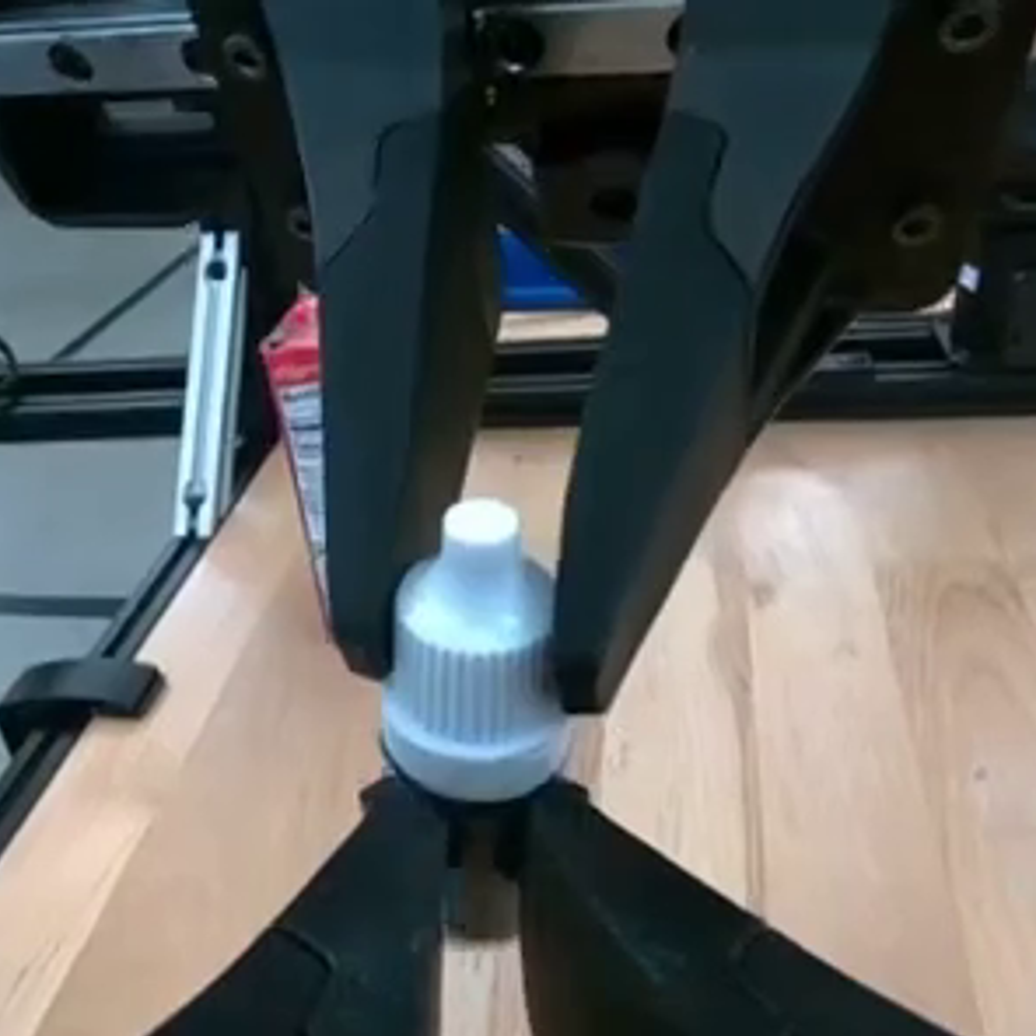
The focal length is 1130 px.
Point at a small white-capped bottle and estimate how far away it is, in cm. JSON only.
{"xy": [474, 659], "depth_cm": 9.2}
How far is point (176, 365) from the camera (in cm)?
65.6
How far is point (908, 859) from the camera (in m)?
0.311
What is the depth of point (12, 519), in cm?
252.4
